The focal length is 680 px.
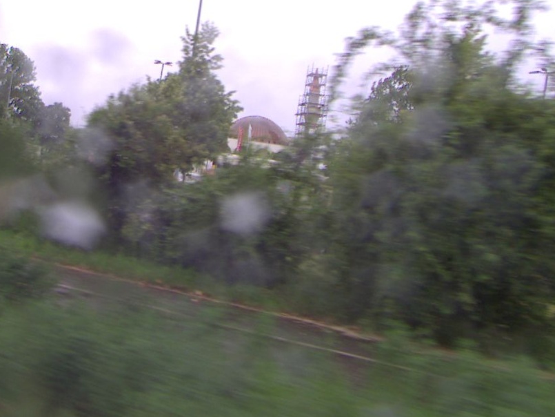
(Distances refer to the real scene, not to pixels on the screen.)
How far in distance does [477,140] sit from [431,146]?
550mm

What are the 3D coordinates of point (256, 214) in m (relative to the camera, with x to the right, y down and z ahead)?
(-0.38, 0.09, 11.35)

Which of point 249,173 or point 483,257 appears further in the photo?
point 249,173

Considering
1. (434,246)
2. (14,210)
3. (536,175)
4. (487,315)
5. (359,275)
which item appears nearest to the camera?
(536,175)

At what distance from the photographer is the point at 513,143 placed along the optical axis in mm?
8376

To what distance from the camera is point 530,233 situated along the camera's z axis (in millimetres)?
8430

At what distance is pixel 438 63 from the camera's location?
9593 mm

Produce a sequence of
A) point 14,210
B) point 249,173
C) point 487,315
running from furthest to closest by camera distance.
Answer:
point 14,210 → point 249,173 → point 487,315

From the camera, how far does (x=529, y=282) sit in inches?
348

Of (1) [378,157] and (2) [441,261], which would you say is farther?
(1) [378,157]

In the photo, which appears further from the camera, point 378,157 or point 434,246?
point 378,157

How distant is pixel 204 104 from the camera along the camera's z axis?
67.2 ft

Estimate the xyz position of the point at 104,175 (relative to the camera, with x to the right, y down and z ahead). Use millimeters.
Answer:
(-3165, -580, 12146)

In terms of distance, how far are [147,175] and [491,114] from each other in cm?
644

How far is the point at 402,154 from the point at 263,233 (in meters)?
2.97

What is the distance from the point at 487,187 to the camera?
8.25 m

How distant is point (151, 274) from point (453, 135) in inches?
194

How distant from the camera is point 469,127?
328 inches

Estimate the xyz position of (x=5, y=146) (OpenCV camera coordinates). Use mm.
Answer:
(-5750, -1272, 13674)

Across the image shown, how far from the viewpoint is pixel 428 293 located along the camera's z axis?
8287 mm

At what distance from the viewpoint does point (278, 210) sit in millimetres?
11374

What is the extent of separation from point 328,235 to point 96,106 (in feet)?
16.3

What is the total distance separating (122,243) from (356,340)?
598 centimetres
